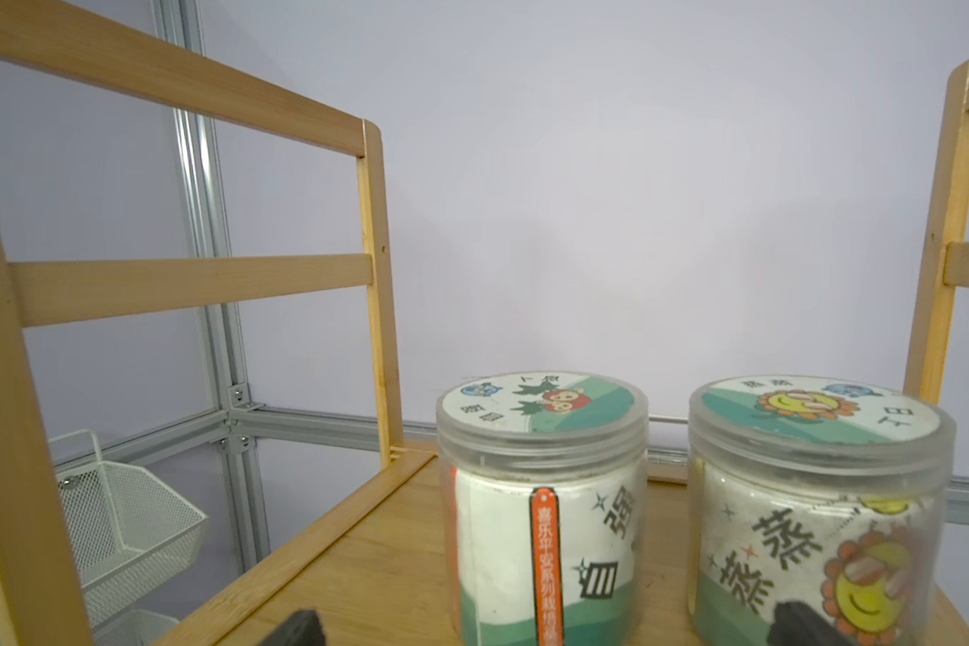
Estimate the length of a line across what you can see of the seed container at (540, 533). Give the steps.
Real size ≈ 7.2 cm
Opposite edges: (445, 522), (642, 522)
Size in pixels = 642 − 445 = 197 px
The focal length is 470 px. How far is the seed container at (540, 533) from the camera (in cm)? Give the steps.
Depth = focal length × real size / size in pixels = 470 × 7.2 / 197 = 17.2 cm
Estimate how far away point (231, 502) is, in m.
0.668
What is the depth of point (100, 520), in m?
0.493
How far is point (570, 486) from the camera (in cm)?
15.6
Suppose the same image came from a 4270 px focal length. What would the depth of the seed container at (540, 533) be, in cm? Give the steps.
Depth = focal length × real size / size in pixels = 4270 × 7.2 / 197 = 156.1 cm
